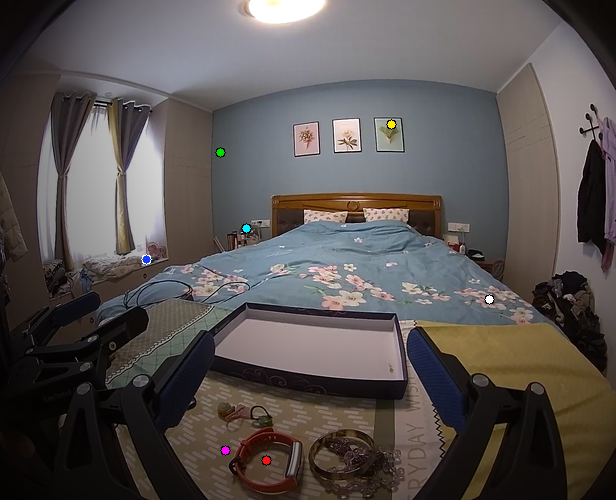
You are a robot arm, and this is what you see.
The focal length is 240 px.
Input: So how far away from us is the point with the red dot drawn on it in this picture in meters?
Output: 0.17
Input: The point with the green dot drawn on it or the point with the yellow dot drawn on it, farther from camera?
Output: point with the green dot drawn on it
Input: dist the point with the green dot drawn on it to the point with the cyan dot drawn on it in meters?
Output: 1.14
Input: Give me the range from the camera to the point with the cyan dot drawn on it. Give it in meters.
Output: 2.80
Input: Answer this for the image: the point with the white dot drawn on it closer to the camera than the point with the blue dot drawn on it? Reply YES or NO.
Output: YES.
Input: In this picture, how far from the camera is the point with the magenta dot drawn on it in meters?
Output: 0.17
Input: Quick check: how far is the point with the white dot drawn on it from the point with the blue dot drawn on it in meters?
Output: 2.83
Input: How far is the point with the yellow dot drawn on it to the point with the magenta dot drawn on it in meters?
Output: 2.69
